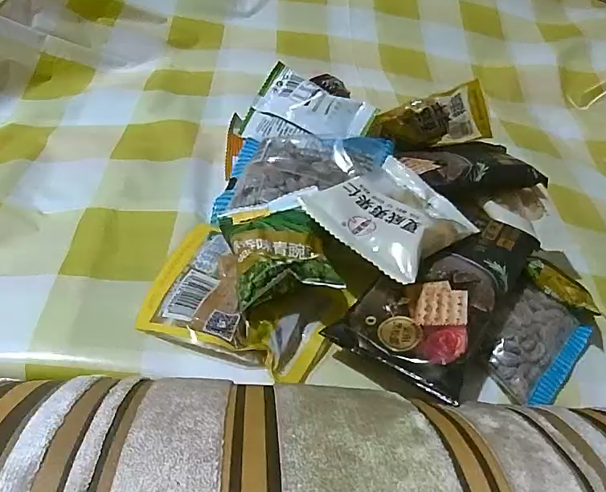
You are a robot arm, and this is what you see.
I want to know how far the spot at pixel (178, 75) is from the camera.
Options: 15 centimeters | 26 centimeters | 44 centimeters | 9 centimeters
Answer:
44 centimeters
I want to know how far the spot at pixel (156, 473) is from the camera.
Options: 25 centimeters | 54 centimeters | 11 centimeters
Answer:
11 centimeters
I want to know how far the spot at pixel (553, 202) is from the camera.
Options: 38 centimeters | 147 centimeters | 75 centimeters
Answer:
38 centimeters
I want to know how far the spot at pixel (122, 231) is from the camera.
Options: 27 centimeters | 57 centimeters
Answer:
27 centimeters
I want to know how far the spot at pixel (489, 30) is from the camera.
Options: 37 centimeters | 24 centimeters | 57 centimeters | 15 centimeters
Answer:
57 centimeters
I want to know how far the spot at pixel (330, 77) is from the camera.
Options: 28 centimeters | 43 centimeters | 68 centimeters | 18 centimeters
Answer:
43 centimeters
The spot at pixel (482, 455): less than 10 centimeters from camera?
Options: Yes | No
Answer:
No
What distance separates the spot at pixel (482, 455) from the spot at pixel (553, 202)?
Options: 31 centimeters | 59 centimeters
Answer:
31 centimeters
